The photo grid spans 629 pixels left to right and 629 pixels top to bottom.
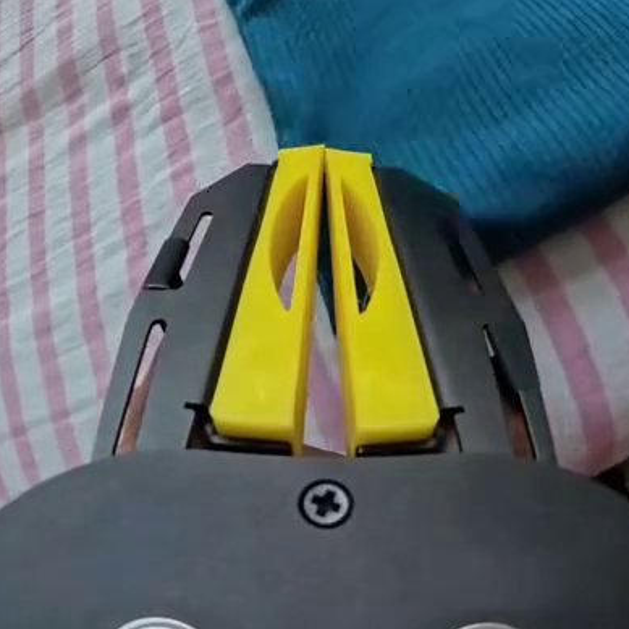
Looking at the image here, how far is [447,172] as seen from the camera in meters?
0.190

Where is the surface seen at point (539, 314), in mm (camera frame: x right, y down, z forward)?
(105, 5, 203)

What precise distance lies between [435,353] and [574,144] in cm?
14.9

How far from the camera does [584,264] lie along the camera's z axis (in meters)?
0.197

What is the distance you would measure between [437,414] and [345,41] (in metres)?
0.220

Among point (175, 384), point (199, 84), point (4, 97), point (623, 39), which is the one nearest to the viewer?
point (175, 384)

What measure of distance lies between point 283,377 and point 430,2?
9.17 inches

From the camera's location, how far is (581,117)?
0.168 meters

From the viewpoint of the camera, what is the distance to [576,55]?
0.179 meters

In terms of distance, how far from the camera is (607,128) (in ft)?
0.535

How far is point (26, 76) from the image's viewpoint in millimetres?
272

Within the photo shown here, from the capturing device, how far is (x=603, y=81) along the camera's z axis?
167 millimetres

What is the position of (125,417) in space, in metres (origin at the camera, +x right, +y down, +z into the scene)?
(-0.031, 0.019, 0.074)

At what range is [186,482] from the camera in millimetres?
60

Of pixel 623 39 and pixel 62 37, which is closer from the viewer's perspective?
pixel 623 39

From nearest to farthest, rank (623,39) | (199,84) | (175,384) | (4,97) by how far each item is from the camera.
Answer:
(175,384)
(623,39)
(199,84)
(4,97)

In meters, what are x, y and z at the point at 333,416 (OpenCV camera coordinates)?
(0.009, 0.049, 0.222)

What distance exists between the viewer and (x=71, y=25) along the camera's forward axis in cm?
26.5

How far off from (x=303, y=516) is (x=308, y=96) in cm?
21.5

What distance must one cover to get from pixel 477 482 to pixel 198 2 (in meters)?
0.306

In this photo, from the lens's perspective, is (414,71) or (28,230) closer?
(414,71)

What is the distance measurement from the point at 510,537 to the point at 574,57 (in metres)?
0.223

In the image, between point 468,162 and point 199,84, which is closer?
point 468,162
